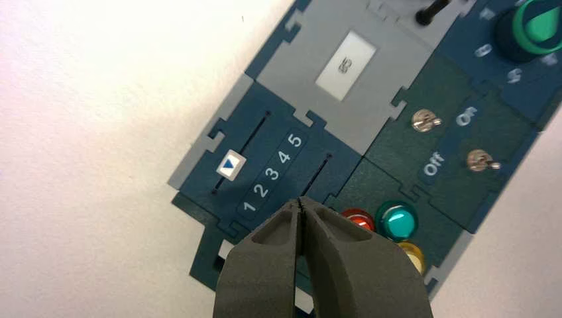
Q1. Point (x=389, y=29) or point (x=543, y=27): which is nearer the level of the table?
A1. point (x=389, y=29)

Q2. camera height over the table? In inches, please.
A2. 8.6 inches

